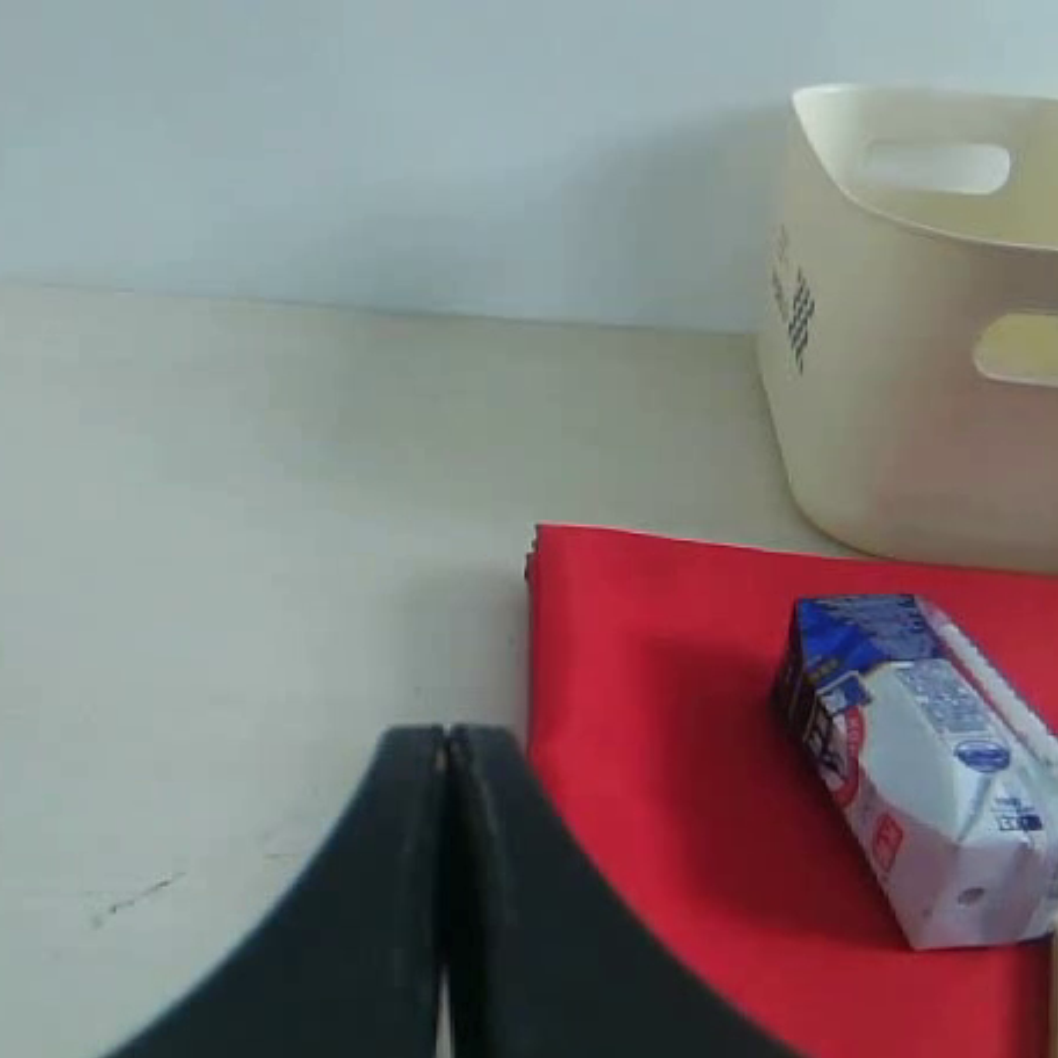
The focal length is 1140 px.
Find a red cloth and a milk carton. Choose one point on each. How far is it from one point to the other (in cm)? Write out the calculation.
Red cloth: at (664, 759), depth: about 36.8 cm
Milk carton: at (973, 813), depth: about 30.2 cm
Offset across the image: about 6.7 cm
Depth offset = 36.8 - 30.2 = 6.6 cm
Total distance = sqrt(offset across the image^2 + depth offset^2) = sqrt(6.7^2 + 6.6^2) = 9.4 cm
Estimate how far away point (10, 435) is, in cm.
54.7
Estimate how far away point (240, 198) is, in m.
0.657
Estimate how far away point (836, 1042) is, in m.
0.295
